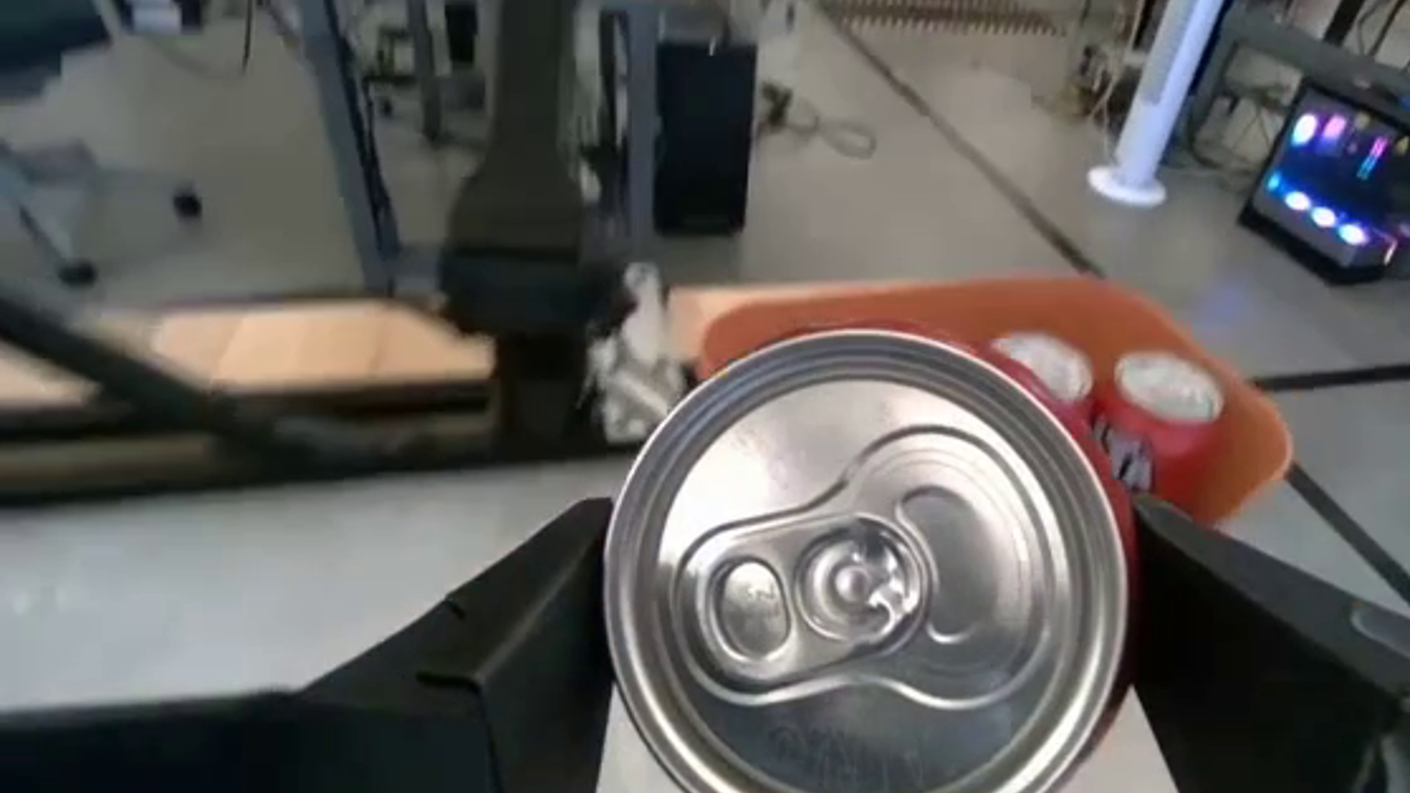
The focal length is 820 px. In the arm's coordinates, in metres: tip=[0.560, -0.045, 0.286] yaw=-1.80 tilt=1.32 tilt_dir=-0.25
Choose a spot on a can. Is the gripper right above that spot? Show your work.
Can: pixel (867, 561)
Where the gripper would land: (886, 545)
Error right in the image ~ -0.006 m
Error up in the image ~ -0.016 m
Image right, in the arm's axes = (cos(yaw), sin(yaw)) = (cos(-1.80), sin(-1.80)) = (-0.227, -0.974)
Image up, in the arm's axes = (-sin(yaw), cos(yaw)) = (0.974, -0.227)
Move = error right * image right + error up * image up = -0.006 * (-0.227, -0.974) + (-0.016) * (0.974, -0.227) = (-0.014, 0.009) m
Target = tip + move = (0.560, -0.045) + (-0.014, 0.009) = (0.546, -0.036) m
Distance to move = sqrt((-0.014)**2 + 0.009**2) = 0.017 m
Lined up (within 0.02 m)? 0.017 < 0.02, so yes
